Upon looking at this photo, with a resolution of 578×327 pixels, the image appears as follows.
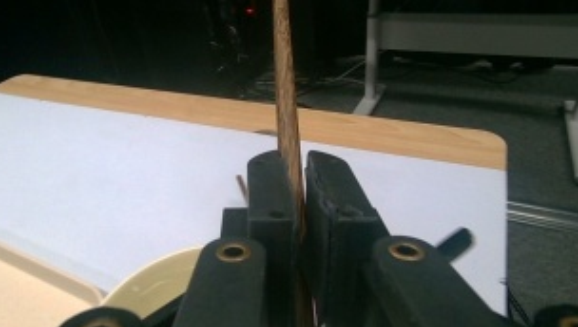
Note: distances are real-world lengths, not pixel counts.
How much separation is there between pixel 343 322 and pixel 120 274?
274 mm

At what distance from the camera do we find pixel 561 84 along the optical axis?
183.7 cm

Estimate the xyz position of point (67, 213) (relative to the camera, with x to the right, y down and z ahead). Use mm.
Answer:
(-206, 47, 370)

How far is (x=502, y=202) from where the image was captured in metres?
0.347

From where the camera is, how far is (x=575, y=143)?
143.8 centimetres

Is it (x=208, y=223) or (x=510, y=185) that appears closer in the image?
(x=208, y=223)

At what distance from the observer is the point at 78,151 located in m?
0.454

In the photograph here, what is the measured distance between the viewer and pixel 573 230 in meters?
1.182

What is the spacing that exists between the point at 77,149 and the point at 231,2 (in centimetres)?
160.1

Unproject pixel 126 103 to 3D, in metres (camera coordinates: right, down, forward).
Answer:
(-0.237, -0.087, 0.584)

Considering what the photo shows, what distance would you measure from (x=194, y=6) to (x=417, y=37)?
0.876m

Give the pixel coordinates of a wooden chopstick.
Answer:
[284,54]

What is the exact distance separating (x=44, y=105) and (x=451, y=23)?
1.433 metres

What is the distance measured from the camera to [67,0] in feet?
4.321

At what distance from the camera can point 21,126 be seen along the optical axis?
514mm

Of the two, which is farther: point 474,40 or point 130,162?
point 474,40

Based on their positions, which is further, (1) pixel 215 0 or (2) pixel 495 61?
(2) pixel 495 61

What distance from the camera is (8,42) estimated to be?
3.764ft
